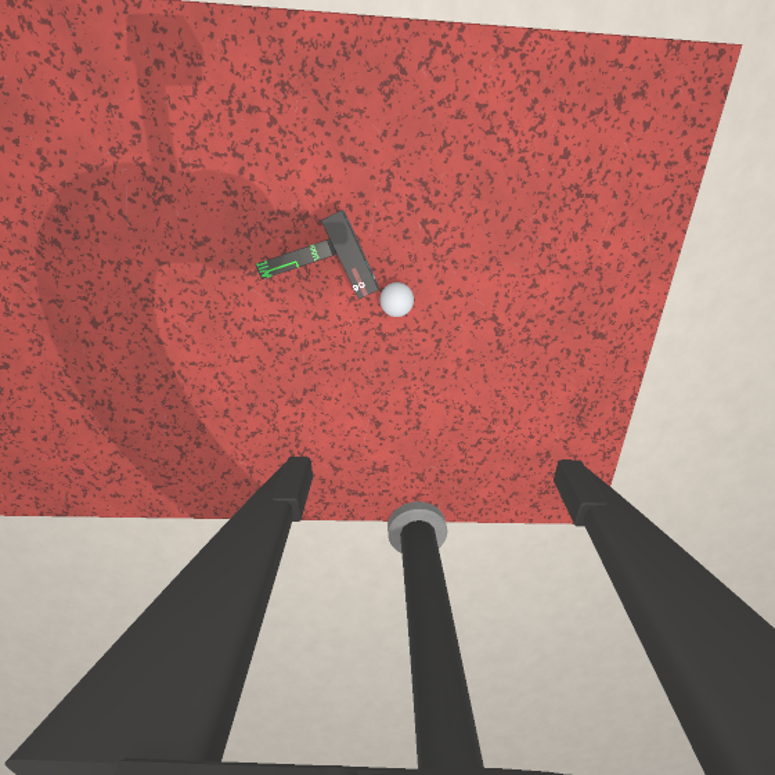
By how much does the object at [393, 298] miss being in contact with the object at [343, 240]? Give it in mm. 7
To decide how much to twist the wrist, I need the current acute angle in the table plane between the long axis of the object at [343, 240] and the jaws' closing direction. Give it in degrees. 66
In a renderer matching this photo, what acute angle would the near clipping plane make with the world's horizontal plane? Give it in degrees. 21
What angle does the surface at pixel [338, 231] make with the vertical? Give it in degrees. 90
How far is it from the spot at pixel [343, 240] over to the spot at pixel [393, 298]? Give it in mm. 82
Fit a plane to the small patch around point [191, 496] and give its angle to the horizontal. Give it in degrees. 0
